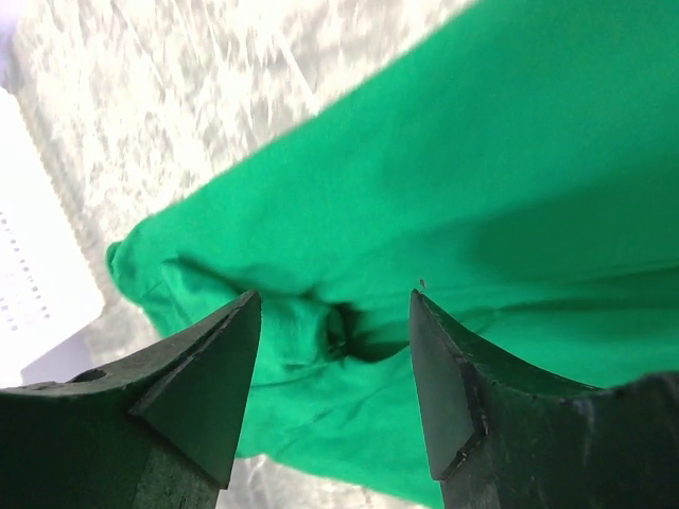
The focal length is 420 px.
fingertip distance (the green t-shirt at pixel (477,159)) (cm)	7.5
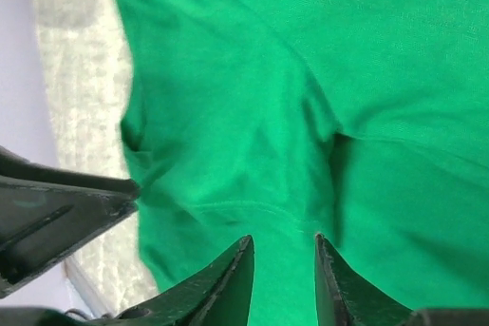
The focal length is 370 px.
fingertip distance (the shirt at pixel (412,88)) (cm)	7.6
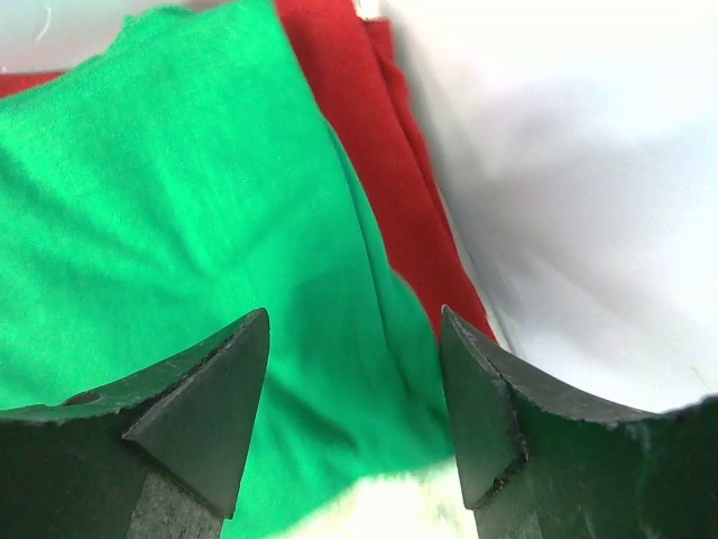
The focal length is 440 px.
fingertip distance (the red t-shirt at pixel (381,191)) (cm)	8.8
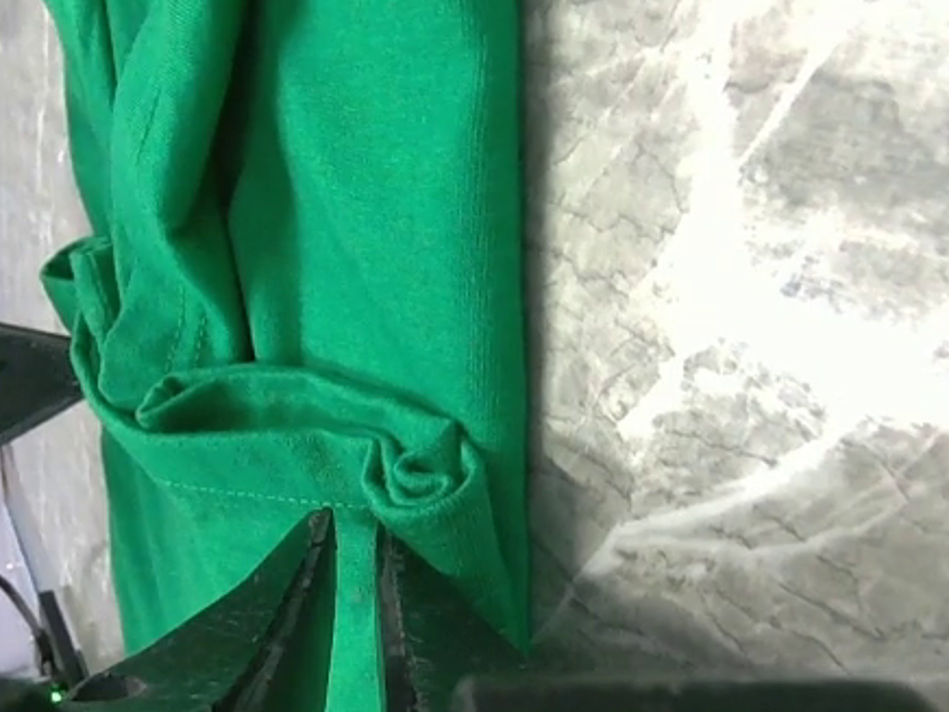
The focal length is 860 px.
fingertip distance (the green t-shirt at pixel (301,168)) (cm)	6.3
